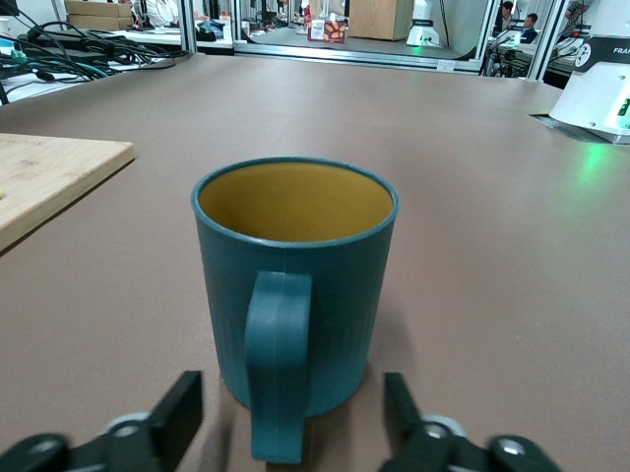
Q1. Depth-wise, which is further back, the spot at (245, 274) or the spot at (578, 126)?
A1. spot at (578, 126)

Q2. How much distance separates the camera from the spot at (153, 253)? Give it in cm. Digits only.
A2. 27.7

Q3. I'd like to know the distance between the cup @ (296, 285) and the spot at (153, 253). Give it in cm. Digits only.
A3. 19.3

